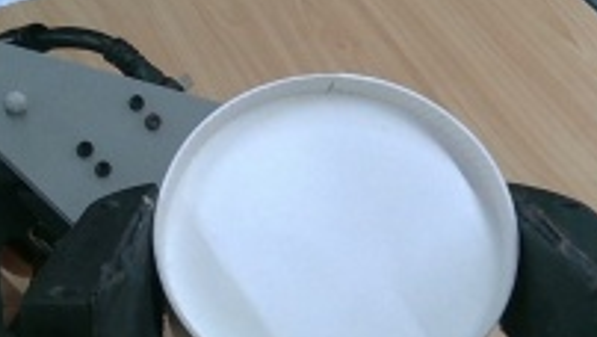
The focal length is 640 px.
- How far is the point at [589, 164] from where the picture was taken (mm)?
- 437 mm
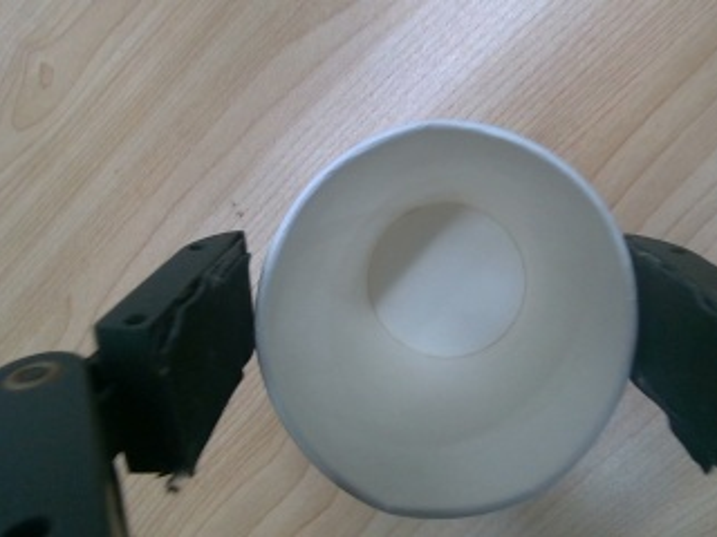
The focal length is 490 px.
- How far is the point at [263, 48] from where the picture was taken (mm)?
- 174 mm
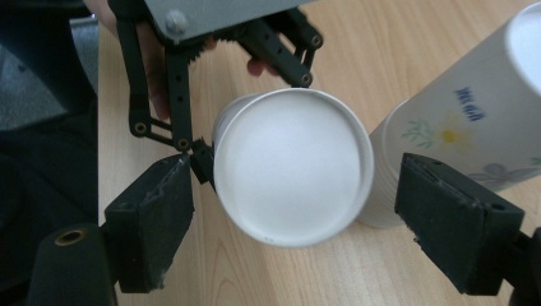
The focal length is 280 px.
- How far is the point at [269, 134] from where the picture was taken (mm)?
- 95 mm
